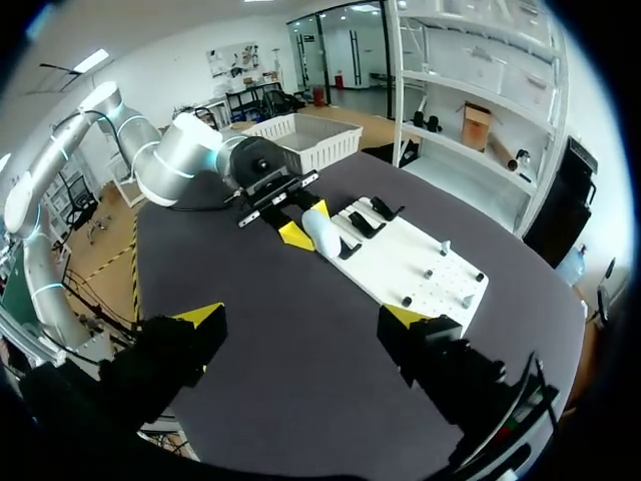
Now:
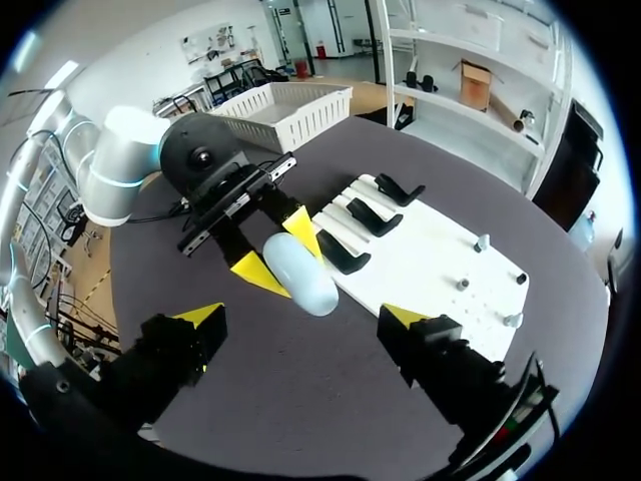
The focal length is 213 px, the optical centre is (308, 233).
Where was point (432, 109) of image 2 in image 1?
[435, 148]
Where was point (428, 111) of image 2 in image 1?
[432, 149]
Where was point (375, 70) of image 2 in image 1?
[387, 105]
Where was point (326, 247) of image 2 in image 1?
hidden
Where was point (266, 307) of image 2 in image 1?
[284, 278]
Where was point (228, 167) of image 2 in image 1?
[275, 174]
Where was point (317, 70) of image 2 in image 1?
[333, 100]
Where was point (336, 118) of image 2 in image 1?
[346, 152]
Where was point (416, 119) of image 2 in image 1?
[420, 156]
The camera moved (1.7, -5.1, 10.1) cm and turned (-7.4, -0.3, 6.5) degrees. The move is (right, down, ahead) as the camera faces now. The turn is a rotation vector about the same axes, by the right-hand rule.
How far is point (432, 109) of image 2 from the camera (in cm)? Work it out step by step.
In image 1: (435, 148)
Lens distortion: too large to triangulate
Depth by eye ≈ 138.9 cm
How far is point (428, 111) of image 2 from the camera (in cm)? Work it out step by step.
In image 1: (432, 149)
Lens distortion: too large to triangulate
Depth by eye ≈ 143.5 cm
